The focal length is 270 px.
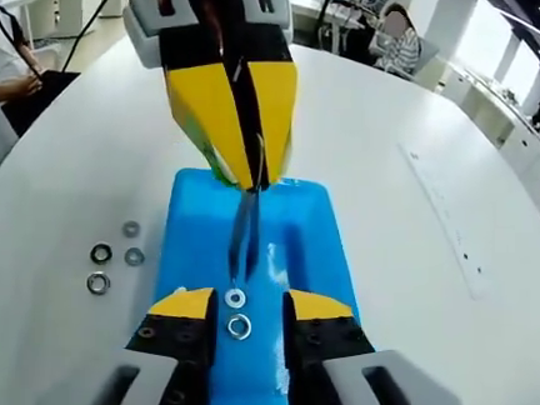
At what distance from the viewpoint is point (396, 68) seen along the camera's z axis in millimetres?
1734

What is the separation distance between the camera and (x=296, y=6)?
1673 mm

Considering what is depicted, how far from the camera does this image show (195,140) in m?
0.10

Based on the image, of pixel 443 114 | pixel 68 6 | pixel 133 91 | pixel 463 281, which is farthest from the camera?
pixel 68 6

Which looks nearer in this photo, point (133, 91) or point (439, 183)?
point (133, 91)

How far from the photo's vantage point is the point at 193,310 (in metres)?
0.09

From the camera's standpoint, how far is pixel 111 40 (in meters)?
2.14

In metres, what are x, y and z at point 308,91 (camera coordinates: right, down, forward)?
(0.075, -0.208, 0.466)

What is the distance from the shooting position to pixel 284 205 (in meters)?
0.23

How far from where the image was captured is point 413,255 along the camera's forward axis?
0.27 meters

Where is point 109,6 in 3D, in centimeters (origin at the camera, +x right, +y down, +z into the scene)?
(-231.6, -278.9, 251.0)

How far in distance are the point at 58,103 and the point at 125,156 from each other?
181 mm

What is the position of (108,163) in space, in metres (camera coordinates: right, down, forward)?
(-0.170, -0.038, 0.239)

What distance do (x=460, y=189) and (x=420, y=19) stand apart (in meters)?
4.05

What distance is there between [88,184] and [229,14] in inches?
8.41

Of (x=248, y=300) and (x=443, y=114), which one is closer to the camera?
(x=248, y=300)

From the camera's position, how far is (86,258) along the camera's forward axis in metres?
0.17

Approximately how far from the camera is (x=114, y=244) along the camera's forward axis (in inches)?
7.47

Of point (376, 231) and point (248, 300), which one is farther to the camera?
point (376, 231)

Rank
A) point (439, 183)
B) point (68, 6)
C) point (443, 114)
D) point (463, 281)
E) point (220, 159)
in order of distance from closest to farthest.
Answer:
point (220, 159)
point (463, 281)
point (439, 183)
point (443, 114)
point (68, 6)

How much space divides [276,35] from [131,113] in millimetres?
280

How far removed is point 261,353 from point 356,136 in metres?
0.34

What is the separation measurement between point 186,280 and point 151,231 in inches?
2.13
